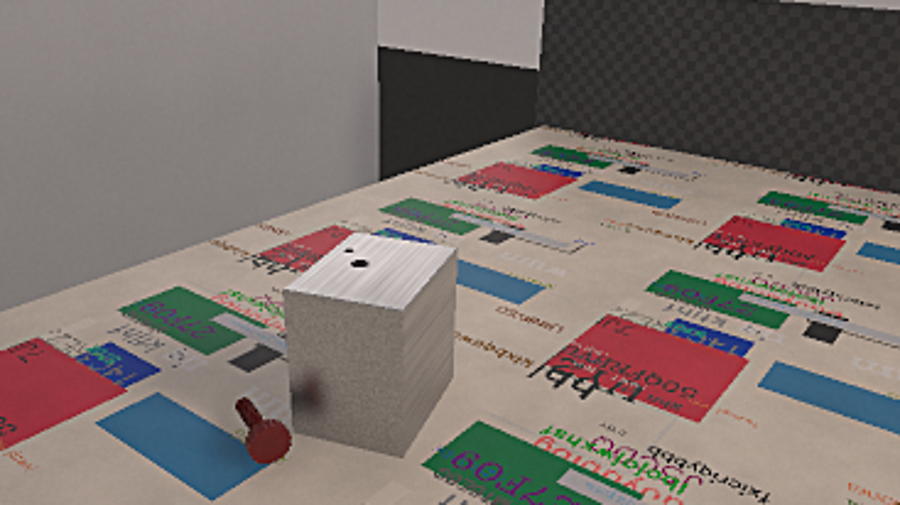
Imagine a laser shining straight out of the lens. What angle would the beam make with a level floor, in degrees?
23
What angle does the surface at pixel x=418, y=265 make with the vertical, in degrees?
90
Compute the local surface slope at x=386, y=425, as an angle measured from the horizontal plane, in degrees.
90
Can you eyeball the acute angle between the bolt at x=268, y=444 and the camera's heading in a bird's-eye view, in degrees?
33
